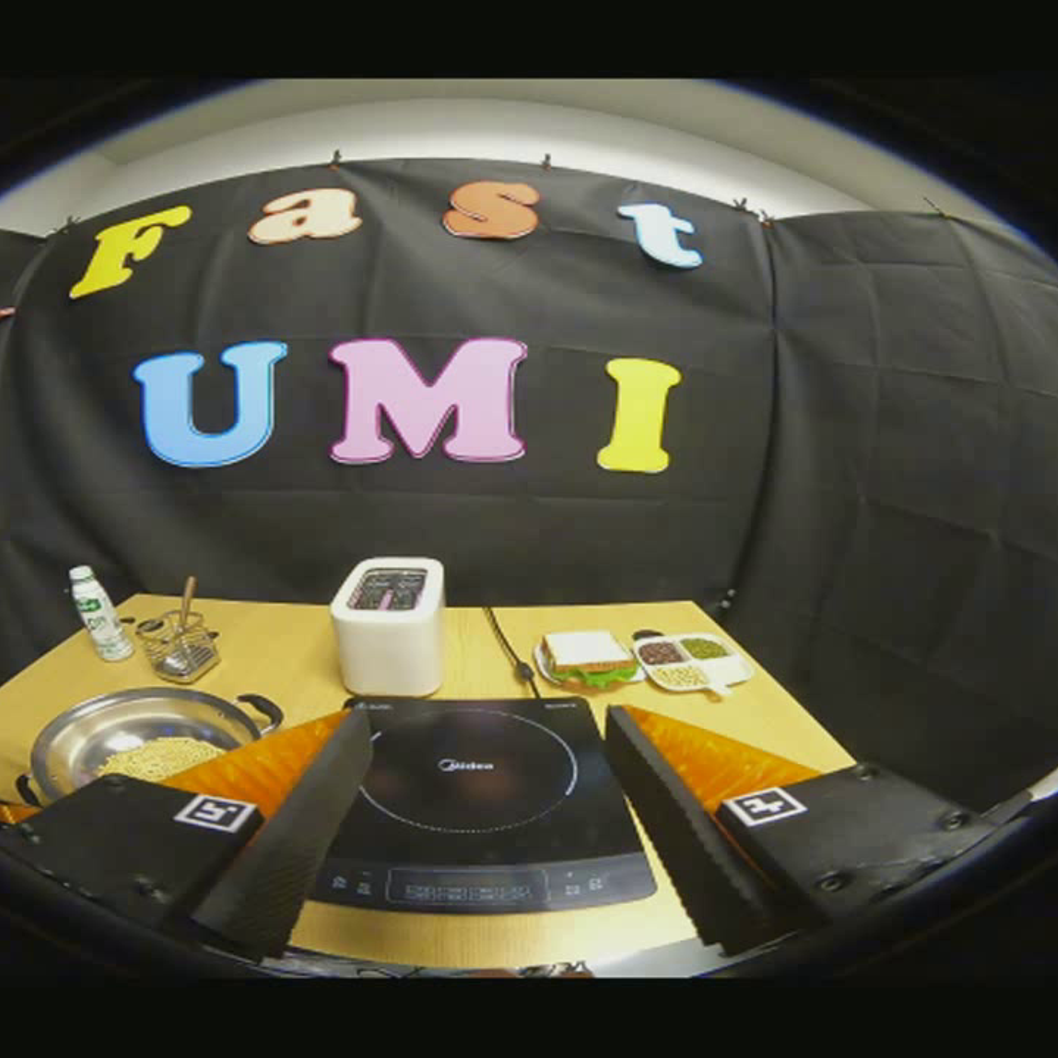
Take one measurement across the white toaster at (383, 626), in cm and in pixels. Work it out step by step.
Real size ≈ 12.0 cm
Endpoints: (334, 626), (441, 626)
Size in pixels = 441 - 334 = 107 px
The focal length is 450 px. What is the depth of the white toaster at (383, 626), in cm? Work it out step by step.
Depth = focal length × real size / size in pixels = 450 × 12.0 / 107 = 50.5 cm
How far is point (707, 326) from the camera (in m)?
0.688
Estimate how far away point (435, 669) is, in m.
0.525
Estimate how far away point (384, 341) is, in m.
0.648
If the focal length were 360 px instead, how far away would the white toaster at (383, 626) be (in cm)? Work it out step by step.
Depth = focal length × real size / size in pixels = 360 × 12.0 / 107 = 40.4 cm
